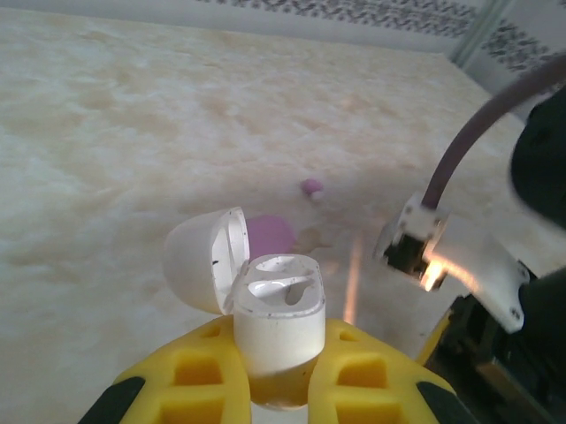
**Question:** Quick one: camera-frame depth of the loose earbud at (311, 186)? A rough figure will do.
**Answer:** 37 cm

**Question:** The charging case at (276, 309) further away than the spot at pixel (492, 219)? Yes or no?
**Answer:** no

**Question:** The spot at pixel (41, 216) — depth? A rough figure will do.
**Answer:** 28 cm

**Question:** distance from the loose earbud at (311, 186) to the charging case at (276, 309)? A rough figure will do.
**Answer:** 31 cm

